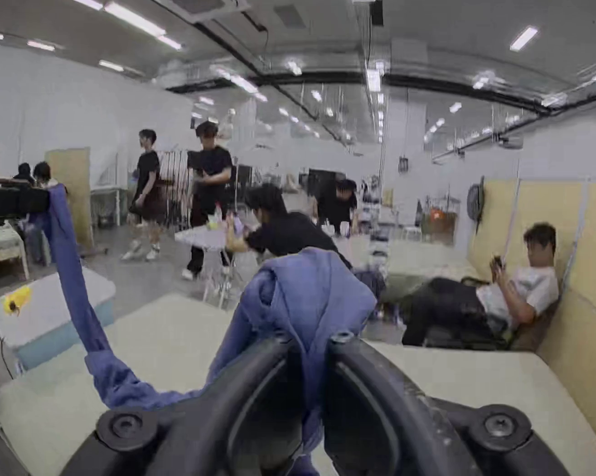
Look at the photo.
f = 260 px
Compare point column 132, row 55 with point column 267, row 244: which one is closer to the camera? point column 267, row 244
Let me know how far beyond point column 126, row 280 point column 430, row 199 sits along the viewing direction. A rough figure will do. 3.5 meters
I need the depth offset of point column 404, row 157 relative to point column 493, row 264, please. A rough figure will do. 4.6 meters
